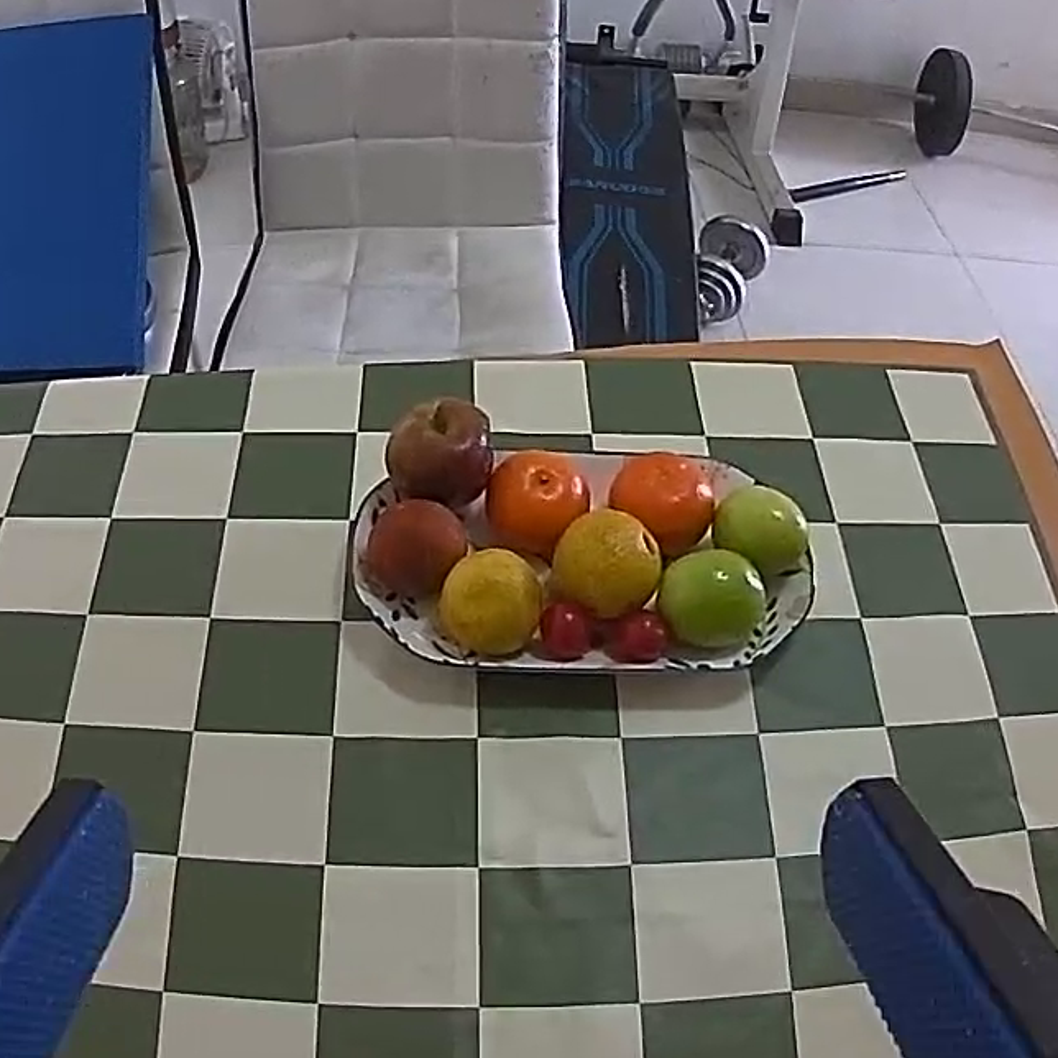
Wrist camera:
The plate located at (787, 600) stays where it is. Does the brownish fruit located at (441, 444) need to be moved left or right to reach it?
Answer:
right
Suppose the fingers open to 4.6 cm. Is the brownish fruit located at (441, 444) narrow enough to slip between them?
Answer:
nope
